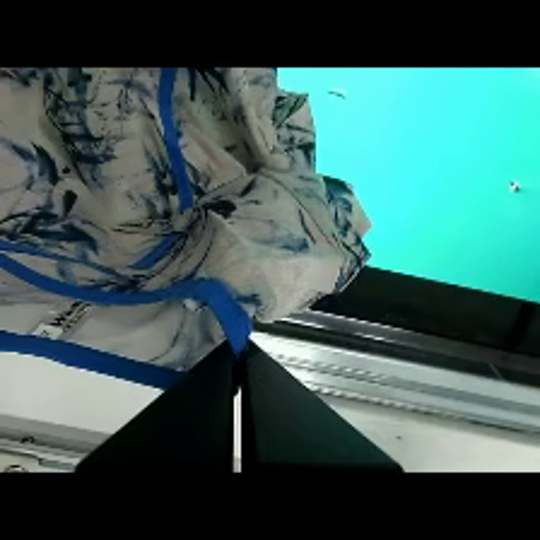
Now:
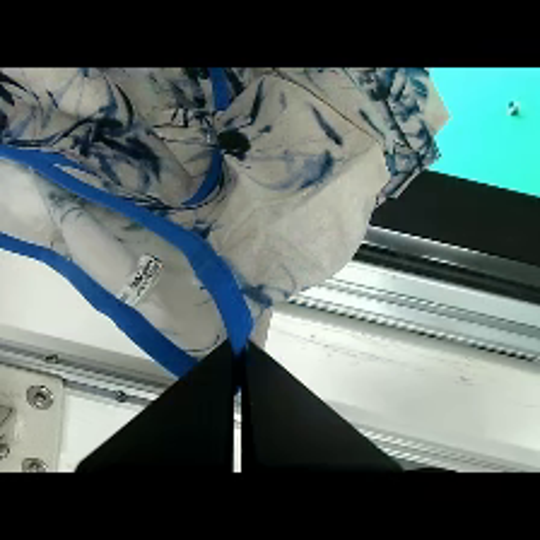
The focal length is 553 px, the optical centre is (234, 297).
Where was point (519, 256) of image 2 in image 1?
[435, 332]
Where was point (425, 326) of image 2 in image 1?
[363, 393]
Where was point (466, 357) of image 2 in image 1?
[399, 418]
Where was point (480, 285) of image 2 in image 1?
[406, 357]
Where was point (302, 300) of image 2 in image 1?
hidden
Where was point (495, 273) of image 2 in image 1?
[417, 347]
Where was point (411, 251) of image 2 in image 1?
[347, 331]
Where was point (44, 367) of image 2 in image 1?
[21, 448]
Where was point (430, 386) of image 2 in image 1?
hidden
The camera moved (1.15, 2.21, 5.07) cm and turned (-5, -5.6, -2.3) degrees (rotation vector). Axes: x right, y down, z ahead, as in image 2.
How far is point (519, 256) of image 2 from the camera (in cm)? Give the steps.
Same point in image 1: (435, 332)
Lens distortion: small
With the camera's turn undone = (435, 332) rotated by (5, 5.6, 2.3) degrees = (497, 294)
Shift in y = 294 - 256 = 38 px
Pixels from centre = 294 - 297 = -3 px
Depth = (focal length * move down - pixels from centre * move ahead) / shift = (553 * 2.21 - (-3) * 5.07) / 38 = (1222.13 - (-15.21)) / 38 = 1237.34 / 38 = 32.6 cm
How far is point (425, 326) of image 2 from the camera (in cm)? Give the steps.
Same point in image 1: (363, 393)
Lens distortion: small
With the camera's turn undone = (363, 393) rotated by (5, 5.6, 2.3) degrees = (417, 352)
Shift in y = 352 - 326 = 26 px
Pixels from centre = 352 - 297 = 55 px
Depth = (focal length * move down - pixels from centre * move ahead) / shift = (553 * 2.21 - 55 * 5.07) / 26 = (1222.13 - 278.85) / 26 = 943.28 / 26 = 36.3 cm
